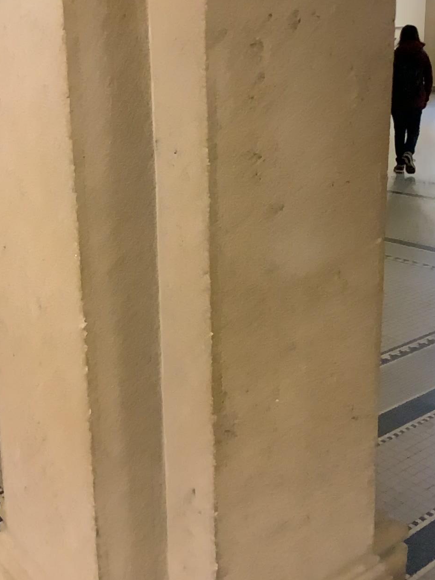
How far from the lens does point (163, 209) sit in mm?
1482

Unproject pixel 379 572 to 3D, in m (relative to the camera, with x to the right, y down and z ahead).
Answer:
(0.43, 0.75, 2.06)

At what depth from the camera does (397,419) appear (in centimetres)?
327

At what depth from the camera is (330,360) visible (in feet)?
5.73

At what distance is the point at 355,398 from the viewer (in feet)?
6.02

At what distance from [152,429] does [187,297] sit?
1.13 ft

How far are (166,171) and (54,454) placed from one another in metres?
0.74

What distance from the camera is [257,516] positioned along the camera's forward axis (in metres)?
1.68

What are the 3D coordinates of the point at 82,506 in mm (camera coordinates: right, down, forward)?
(-300, 479, 1673)

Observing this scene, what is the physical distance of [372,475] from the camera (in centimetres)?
283

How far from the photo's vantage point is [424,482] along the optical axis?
279cm

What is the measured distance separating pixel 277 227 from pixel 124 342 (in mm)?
411

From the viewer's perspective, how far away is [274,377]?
1.61 meters

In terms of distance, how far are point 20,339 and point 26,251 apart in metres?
0.25

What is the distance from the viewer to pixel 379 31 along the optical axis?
1.59 metres

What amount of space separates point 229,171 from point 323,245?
329 mm

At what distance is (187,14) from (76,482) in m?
1.03

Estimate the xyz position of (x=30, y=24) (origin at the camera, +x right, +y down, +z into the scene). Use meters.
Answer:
(-0.37, -0.52, 1.41)
